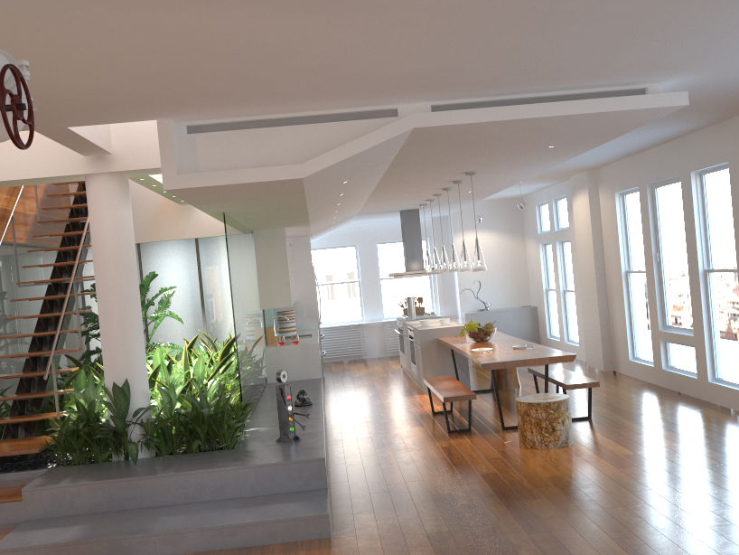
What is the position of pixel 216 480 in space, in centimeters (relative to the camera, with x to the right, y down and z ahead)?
(-107, 141, 555)

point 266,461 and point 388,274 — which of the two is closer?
point 266,461

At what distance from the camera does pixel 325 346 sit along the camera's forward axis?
15.0 metres

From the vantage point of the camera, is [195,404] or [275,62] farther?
[195,404]

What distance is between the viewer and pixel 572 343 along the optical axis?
12.6 metres

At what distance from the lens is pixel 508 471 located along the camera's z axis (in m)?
6.19

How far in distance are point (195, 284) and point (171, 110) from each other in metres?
5.88

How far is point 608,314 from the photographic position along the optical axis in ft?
35.4

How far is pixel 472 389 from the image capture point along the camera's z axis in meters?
10.3

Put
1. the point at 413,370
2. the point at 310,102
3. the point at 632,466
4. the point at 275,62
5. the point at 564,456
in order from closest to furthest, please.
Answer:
the point at 275,62 → the point at 310,102 → the point at 632,466 → the point at 564,456 → the point at 413,370

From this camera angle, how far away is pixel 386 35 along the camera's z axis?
12.1 ft

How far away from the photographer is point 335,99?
16.2 ft

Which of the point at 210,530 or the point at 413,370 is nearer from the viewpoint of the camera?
the point at 210,530

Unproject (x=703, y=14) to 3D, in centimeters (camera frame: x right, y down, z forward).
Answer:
(158, -124, 381)

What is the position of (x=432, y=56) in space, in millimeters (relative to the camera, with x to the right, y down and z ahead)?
(321, -1131, 4117)

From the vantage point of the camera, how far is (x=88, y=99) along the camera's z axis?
14.2ft

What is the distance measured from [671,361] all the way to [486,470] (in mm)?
3851

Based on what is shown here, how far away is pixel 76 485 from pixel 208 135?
2568mm

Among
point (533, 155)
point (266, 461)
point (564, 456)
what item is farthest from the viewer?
point (533, 155)

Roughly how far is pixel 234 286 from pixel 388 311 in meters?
8.18

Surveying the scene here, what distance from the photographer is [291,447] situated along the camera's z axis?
19.7 ft

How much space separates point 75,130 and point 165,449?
2501 millimetres

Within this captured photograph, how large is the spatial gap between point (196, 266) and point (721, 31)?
24.9 feet
